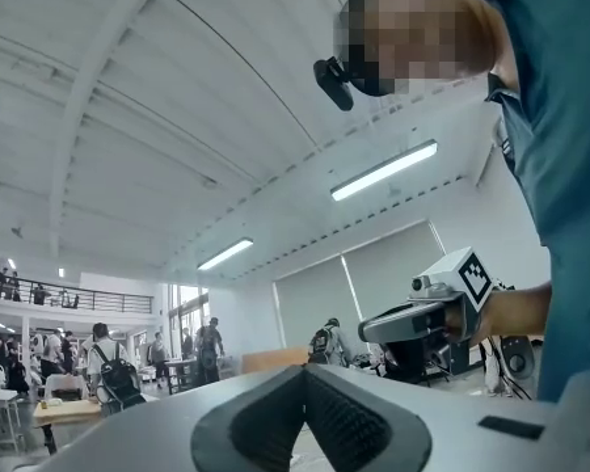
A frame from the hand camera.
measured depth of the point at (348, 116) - 5.4 ft
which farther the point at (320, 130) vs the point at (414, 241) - The point at (414, 241)
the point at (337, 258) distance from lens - 12.2 ft
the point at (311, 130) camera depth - 5.6 ft
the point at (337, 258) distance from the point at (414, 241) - 4.7 ft
